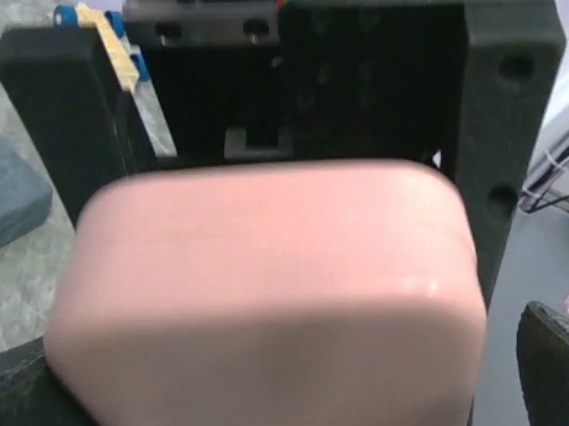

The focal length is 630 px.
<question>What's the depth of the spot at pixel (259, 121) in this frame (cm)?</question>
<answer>18cm</answer>
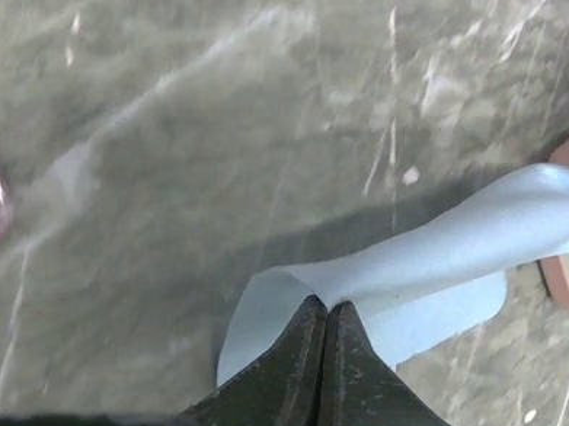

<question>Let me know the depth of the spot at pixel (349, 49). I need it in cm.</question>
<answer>22cm</answer>
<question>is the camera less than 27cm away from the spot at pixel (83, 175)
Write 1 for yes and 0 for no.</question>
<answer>1</answer>
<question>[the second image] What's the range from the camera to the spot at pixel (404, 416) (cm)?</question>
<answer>8cm</answer>
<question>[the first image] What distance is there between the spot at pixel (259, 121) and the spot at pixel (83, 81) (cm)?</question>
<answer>6cm</answer>
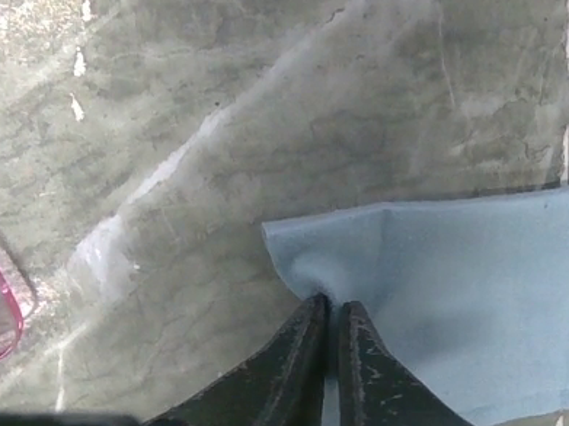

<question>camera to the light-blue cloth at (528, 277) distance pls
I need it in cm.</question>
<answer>16cm</answer>
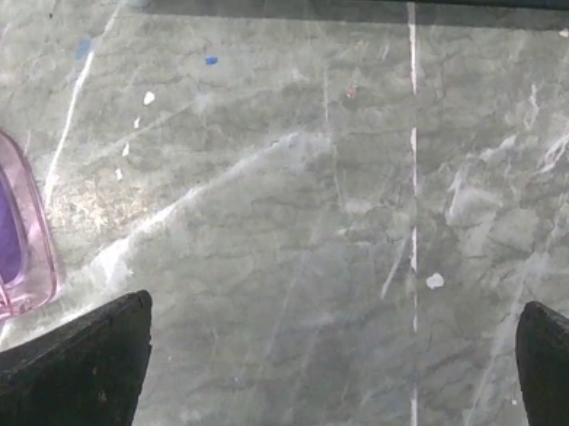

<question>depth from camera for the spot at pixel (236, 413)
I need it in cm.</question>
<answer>23cm</answer>
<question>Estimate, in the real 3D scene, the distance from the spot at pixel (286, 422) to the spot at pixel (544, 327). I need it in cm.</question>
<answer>13cm</answer>
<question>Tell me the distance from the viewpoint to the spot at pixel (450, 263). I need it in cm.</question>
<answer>25cm</answer>
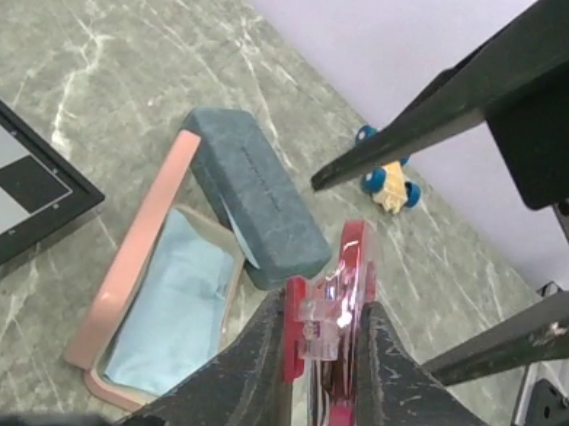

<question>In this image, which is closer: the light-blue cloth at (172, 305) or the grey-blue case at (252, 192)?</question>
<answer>the light-blue cloth</answer>
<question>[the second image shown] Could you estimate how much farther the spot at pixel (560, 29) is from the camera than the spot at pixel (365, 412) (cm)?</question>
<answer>19cm</answer>
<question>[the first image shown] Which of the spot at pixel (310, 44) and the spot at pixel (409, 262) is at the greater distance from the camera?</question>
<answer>the spot at pixel (310, 44)</answer>
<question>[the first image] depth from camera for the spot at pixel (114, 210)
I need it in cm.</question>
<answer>10cm</answer>
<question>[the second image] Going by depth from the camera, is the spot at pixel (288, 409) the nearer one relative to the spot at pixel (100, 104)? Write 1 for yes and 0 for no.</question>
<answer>1</answer>
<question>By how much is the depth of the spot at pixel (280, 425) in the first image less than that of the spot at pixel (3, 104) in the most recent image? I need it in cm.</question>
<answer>33cm</answer>
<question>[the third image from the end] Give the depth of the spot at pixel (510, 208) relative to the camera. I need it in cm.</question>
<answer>15cm</answer>
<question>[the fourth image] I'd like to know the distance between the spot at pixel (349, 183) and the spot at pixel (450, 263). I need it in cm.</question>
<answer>5cm</answer>
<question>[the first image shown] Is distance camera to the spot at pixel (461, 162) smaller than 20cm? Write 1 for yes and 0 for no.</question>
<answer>1</answer>
